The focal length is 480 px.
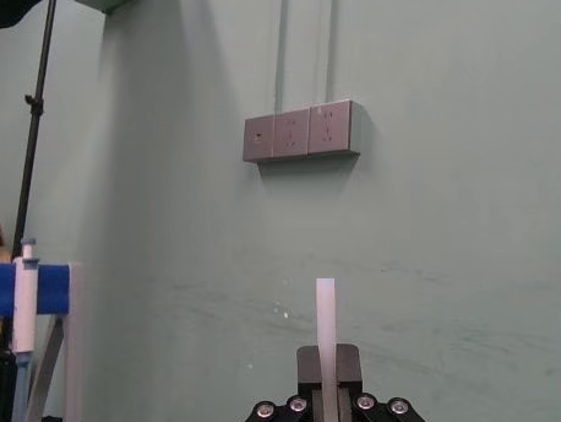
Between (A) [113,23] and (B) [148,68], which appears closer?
(B) [148,68]

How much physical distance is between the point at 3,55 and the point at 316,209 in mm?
2217

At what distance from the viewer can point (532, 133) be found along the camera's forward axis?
637 millimetres

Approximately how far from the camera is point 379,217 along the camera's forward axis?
2.608ft

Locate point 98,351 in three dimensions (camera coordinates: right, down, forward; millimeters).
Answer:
(-516, 398, 1405)

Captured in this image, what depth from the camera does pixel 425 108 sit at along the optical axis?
0.752 m

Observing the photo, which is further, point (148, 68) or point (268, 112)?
point (148, 68)

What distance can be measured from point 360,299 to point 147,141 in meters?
0.805

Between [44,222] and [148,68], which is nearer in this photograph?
[148,68]

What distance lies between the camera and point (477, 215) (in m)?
0.680

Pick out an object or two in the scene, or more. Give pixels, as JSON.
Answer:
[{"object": "stirring rod", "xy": [326, 320]}]

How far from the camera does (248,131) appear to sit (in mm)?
988

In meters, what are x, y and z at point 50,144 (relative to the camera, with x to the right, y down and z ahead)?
(-0.857, -0.251, 1.814)

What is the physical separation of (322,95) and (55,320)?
23.10 inches

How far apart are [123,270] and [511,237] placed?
1.038 meters

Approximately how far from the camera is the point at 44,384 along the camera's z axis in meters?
0.754

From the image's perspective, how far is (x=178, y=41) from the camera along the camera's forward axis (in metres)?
1.279

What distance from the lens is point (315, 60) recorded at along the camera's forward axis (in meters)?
0.926
